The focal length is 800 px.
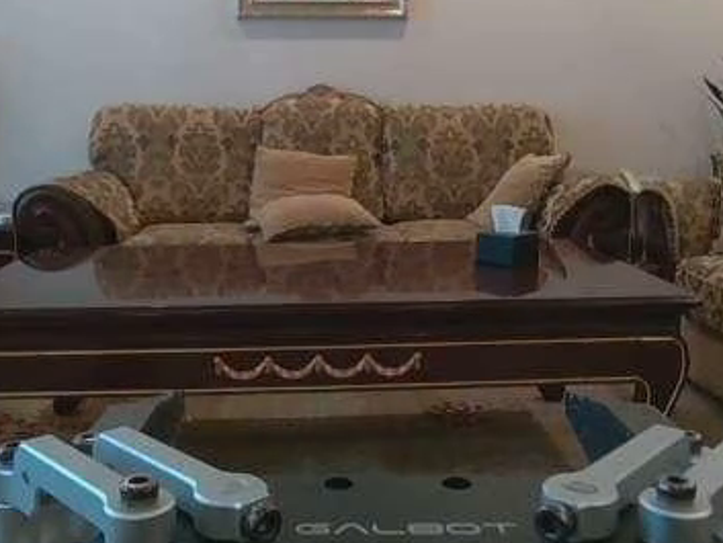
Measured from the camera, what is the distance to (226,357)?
1769 mm

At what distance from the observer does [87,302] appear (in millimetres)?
1736

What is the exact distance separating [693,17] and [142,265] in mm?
3013

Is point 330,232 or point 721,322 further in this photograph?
point 330,232

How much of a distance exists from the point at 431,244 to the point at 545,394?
630mm

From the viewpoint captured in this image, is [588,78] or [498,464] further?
[588,78]

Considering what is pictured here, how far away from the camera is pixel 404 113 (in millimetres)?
3570

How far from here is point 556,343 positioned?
182.7cm

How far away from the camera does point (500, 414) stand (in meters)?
2.498

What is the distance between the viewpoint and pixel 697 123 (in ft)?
12.922

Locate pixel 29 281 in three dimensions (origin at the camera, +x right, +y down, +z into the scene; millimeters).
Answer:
(-821, 25, 1961)

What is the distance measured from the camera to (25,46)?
3.626 metres

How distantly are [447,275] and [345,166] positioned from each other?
1.575 m

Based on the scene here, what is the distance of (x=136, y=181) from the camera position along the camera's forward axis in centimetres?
345.1

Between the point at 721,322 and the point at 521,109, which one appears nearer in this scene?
the point at 721,322

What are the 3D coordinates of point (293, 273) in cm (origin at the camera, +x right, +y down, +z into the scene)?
(-17.3, 0.3, 204.0)

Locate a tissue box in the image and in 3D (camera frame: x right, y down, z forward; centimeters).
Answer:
(506, 244), at (37.7, -7.1, 210.7)

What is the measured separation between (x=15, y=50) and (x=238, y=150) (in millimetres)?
1189
